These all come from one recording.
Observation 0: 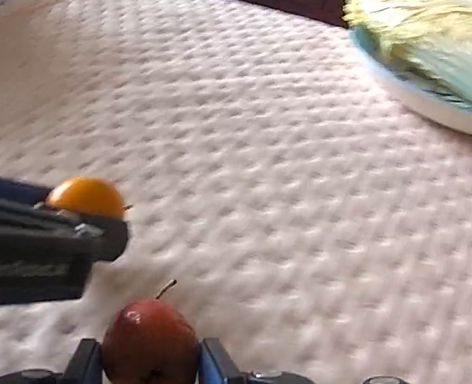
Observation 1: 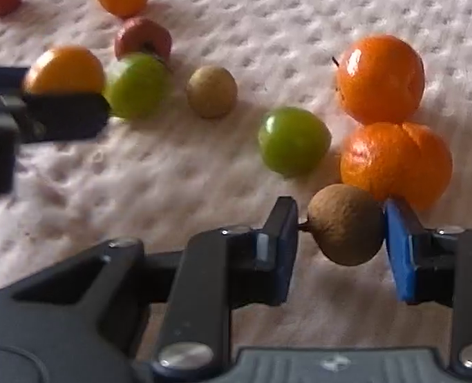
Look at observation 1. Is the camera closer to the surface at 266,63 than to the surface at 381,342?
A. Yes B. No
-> B.
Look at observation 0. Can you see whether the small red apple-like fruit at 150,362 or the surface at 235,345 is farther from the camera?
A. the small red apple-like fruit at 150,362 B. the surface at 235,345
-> B.
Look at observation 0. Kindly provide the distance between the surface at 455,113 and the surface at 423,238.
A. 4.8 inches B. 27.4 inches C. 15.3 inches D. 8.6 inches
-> A.
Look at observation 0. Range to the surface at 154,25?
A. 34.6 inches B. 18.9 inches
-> B.
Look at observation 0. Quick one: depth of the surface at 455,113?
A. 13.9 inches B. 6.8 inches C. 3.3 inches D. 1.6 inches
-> A.
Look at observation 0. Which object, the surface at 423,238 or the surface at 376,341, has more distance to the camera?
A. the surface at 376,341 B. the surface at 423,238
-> B.
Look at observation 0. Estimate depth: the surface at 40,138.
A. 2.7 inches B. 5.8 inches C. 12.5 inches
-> C.
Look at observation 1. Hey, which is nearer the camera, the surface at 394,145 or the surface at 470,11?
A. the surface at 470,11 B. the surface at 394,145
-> B.
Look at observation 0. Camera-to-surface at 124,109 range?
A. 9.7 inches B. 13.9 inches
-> B.
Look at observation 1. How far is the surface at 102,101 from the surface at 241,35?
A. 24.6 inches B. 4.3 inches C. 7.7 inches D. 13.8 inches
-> B.
